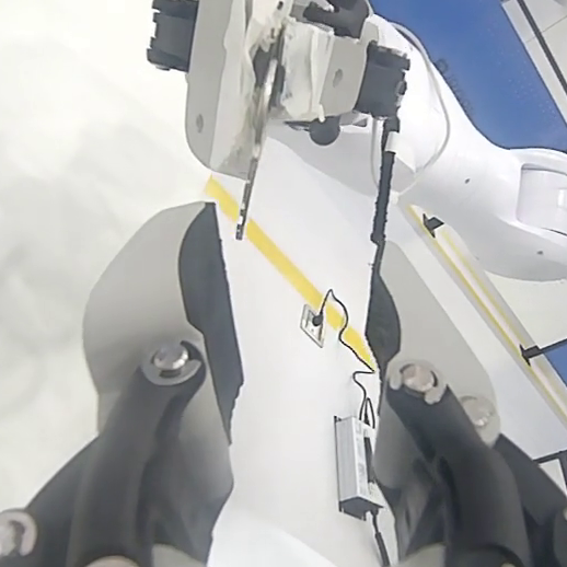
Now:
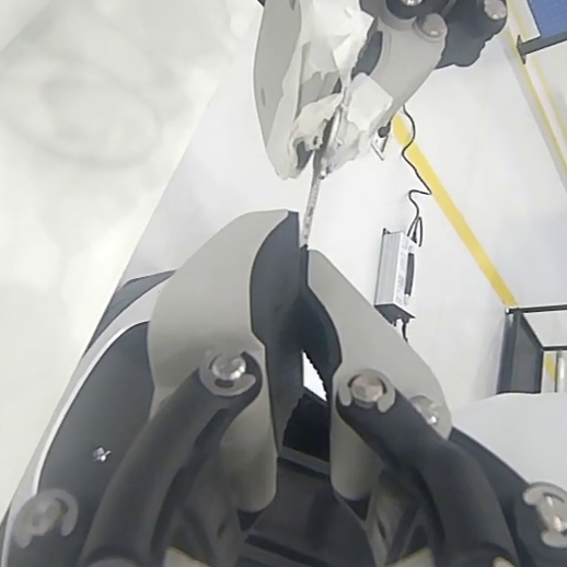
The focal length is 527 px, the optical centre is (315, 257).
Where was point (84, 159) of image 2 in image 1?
[11, 428]
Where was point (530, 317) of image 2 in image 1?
hidden
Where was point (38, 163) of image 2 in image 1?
out of view
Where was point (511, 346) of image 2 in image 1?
hidden
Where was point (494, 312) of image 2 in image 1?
hidden
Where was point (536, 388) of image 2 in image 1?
hidden
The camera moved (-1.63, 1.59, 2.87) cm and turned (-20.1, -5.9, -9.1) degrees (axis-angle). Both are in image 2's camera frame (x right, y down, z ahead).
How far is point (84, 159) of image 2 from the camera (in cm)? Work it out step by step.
Same point in image 1: (11, 428)
Lens distortion: too large to triangulate
Depth by eye ~ 26.2 cm
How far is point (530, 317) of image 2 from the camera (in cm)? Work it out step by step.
Same point in image 1: hidden, so can't triangulate
Depth by eye ~ 262.3 cm
